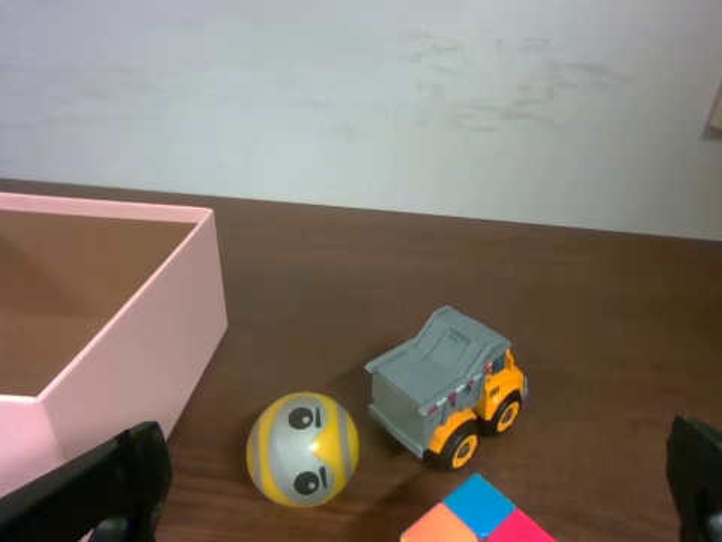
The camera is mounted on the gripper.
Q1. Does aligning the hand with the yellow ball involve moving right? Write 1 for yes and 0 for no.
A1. 0

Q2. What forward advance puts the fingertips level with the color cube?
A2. 7.7 centimetres

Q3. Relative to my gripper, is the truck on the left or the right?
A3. right

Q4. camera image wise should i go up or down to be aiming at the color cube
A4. down

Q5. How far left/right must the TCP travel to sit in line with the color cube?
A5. right by 3.0 centimetres

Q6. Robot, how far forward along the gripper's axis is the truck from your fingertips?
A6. 14.2 centimetres

